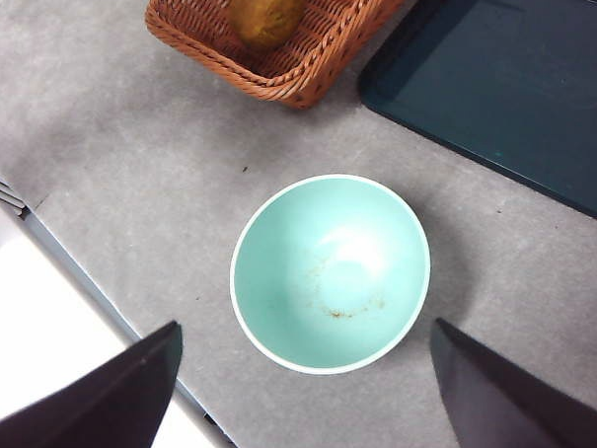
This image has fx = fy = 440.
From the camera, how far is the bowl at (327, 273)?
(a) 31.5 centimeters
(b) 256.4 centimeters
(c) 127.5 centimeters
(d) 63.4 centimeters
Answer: a
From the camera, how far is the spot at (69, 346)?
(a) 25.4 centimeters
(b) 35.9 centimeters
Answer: b
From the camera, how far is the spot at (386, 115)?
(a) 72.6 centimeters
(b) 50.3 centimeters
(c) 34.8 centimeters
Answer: c
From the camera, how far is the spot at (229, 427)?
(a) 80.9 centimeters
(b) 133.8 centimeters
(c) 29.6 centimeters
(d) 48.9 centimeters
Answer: c
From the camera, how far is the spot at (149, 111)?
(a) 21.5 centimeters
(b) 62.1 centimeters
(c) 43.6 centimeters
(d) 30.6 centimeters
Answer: c
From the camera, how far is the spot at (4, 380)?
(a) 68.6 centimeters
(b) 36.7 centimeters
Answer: b
